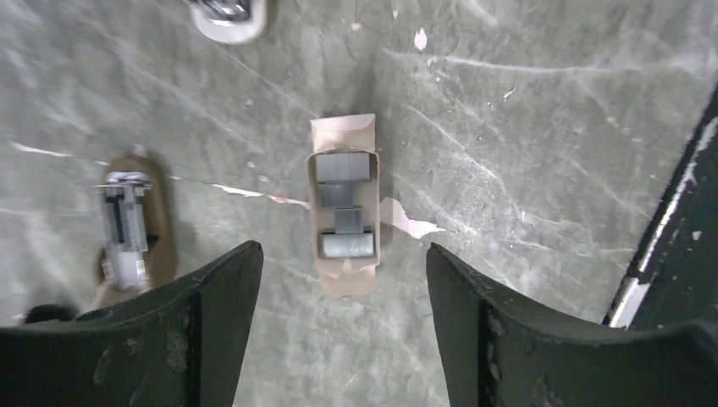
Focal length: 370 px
[request] Distance of pixel (430, 337) from the lens?
[reply] Close to 20.6 cm.
[request] Is the camera closer to pixel (433, 222) than to pixel (234, 298)? Yes or no?
[reply] no
[request] Find the depth of pixel (577, 224).
[reply] It's 18.4 cm away.
[request] Camera distance of pixel (429, 319)?
[reply] Looks like 20.2 cm.
[request] distance camera pixel (105, 91)
[reply] Estimated at 16.8 cm.
[request] I'd like the distance from the camera to pixel (586, 341).
[reply] Looks like 4.5 cm.
[request] Measure the straight-line distance from pixel (577, 224) to pixel (429, 319).
[reply] My estimate is 9.1 cm.
[request] Estimate the distance that separates pixel (105, 91) and pixel (430, 337).
[reply] Straight line: 20.7 cm.
